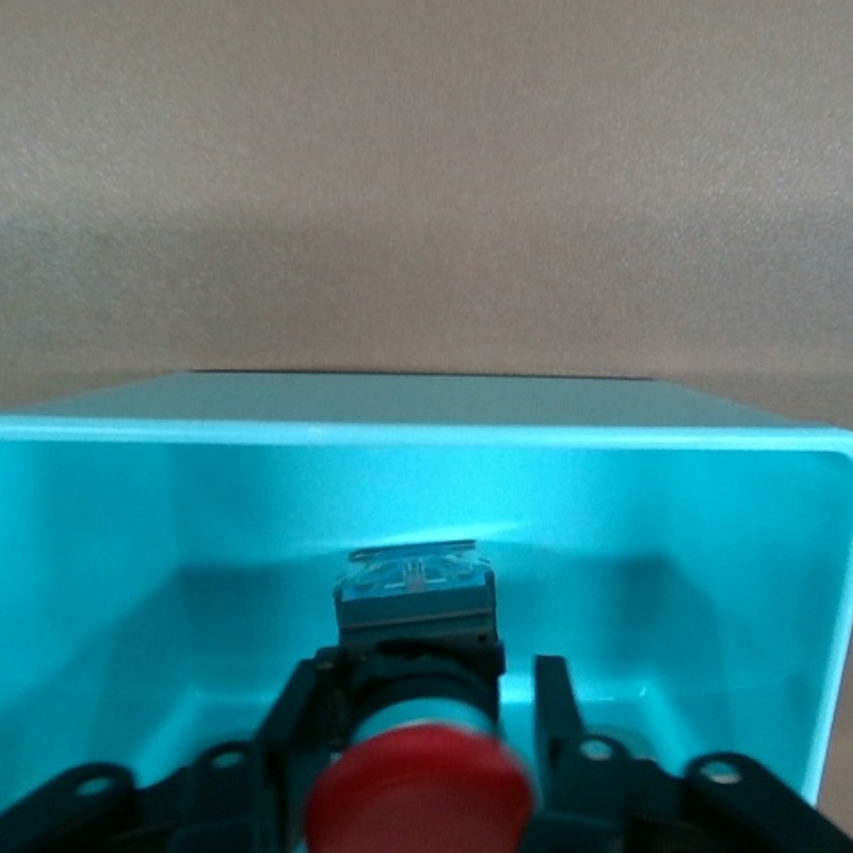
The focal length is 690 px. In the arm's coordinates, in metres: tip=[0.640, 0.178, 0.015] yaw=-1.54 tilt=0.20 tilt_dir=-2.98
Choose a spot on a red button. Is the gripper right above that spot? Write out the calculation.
Red button: pixel (420, 802)
Where the gripper would land: (435, 638)
Gap right in the picture ~ 0.001 m
Gap up in the picture ~ 0.028 m (as if seen from straight overhead; perspective puts the point's pixel below the landing spot)
Picture right, in the arm's axes = (cos(yaw), sin(yaw)) = (cos(-1.54), sin(-1.54)) = (0.031, -1.000)
Picture up, in the arm's axes = (-sin(yaw), cos(yaw)) = (1.000, 0.031)
Move = gap right * picture right + gap up * picture up = 0.001 * (0.031, -1.000) + 0.028 * (1.000, 0.031) = (0.028, 0.000) m
Target = tip + move = (0.640, 0.178) + (0.028, 0.000) = (0.668, 0.178) m
Distance to move = sqrt(0.028**2 + 0.000**2) = 0.028 m
Lined up (within 0.02 m)? 0.028 >= 0.02, so no
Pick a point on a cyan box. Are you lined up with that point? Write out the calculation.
Cyan box: pixel (384, 432)
Where the gripper would land: (435, 638)
Gap right in the picture ~ -0.003 m
Gap up in the picture ~ 0.079 m
Picture right, in the arm's axes = (cos(yaw), sin(yaw)) = (cos(-1.54), sin(-1.54)) = (0.031, -1.000)
Picture up, in the arm's axes = (-sin(yaw), cos(yaw)) = (1.000, 0.031)
Move = gap right * picture right + gap up * picture up = -0.003 * (0.031, -1.000) + 0.079 * (1.000, 0.031) = (0.079, 0.005) m
Target = tip + move = (0.640, 0.178) + (0.079, 0.005) = (0.719, 0.183) m
Distance to move = sqrt(0.079**2 + 0.005**2) = 0.079 m
Lined up (within 0.02 m)? 0.079 >= 0.02, so no
